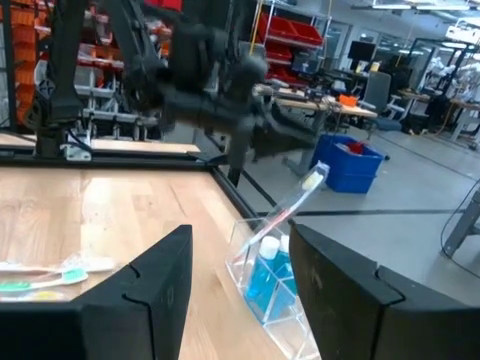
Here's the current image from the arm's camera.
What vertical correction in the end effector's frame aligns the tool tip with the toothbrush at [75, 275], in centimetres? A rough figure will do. 21 centimetres down
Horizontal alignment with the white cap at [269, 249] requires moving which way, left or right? right
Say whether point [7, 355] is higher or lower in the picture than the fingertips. lower
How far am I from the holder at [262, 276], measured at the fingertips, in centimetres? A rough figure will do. 33 centimetres
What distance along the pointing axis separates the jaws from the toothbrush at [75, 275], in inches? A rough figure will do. 10 inches
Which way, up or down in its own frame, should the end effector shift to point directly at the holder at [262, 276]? down
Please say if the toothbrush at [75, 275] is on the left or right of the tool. left
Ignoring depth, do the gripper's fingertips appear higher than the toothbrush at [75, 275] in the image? yes
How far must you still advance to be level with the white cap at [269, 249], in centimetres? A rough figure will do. 26 centimetres
